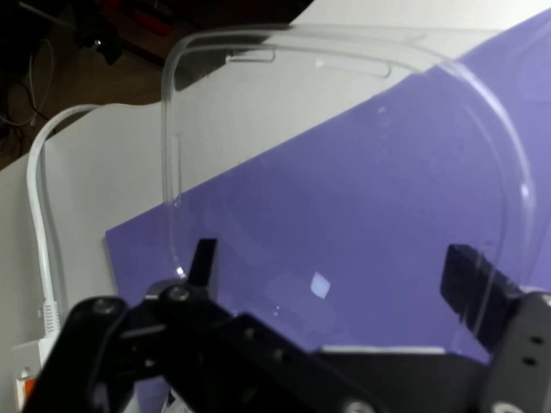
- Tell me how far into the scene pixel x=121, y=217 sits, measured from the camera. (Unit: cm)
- ~34.1 cm
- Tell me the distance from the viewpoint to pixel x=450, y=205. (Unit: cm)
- ~21.7 cm
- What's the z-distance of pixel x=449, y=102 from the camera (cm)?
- ~22.0 cm
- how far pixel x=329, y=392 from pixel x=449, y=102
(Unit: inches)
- ~7.4 in
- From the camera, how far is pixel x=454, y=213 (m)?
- ~0.216 m
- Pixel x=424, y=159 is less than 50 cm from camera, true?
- Yes
